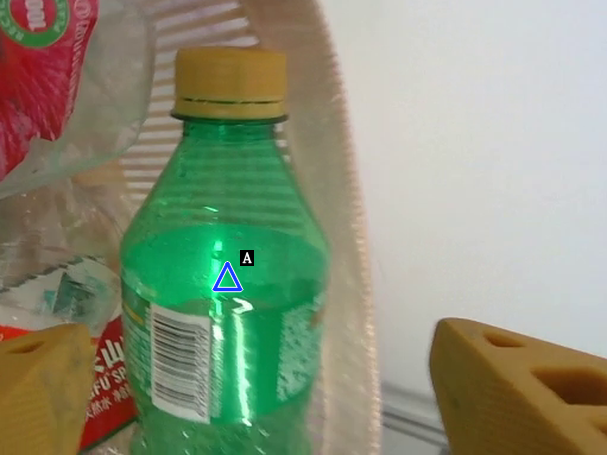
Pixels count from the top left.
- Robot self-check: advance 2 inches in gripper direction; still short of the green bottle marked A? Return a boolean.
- false
